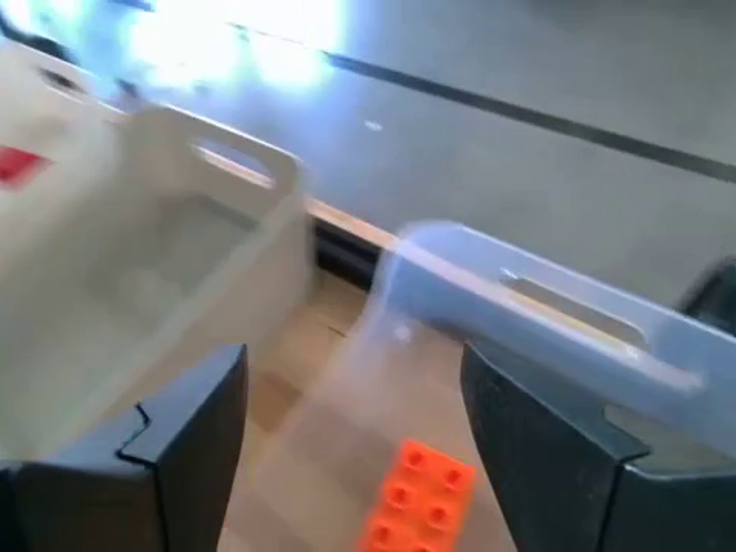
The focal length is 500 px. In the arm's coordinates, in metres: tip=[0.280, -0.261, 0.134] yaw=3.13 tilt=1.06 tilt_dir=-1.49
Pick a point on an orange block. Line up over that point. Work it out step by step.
Orange block: pixel (425, 489)
Spot straight below the gripper: (385, 501)
Error right in the picture ≈ 0.016 m
Error up in the picture ≈ 0.004 m
Picture right, in the arm's axes = (cos(yaw), sin(yaw)) = (cos(3.13), sin(3.13)) = (-1.000, 0.012)
Picture up, in the arm's axes = (-sin(yaw), cos(yaw)) = (-0.012, -1.000)
Move = error right × picture right + error up × picture up = 0.016 × (-1.000, 0.012) + 0.004 × (-0.012, -1.000) = (-0.016, -0.004) m
New position = tip + move = (0.280, -0.261) + (-0.016, -0.004) = (0.264, -0.265) m
Distance to move = √((-0.016)² + (-0.004)²) = 0.016 m
Lined up already (within 0.02 m)? 0.016 < 0.02, so yes
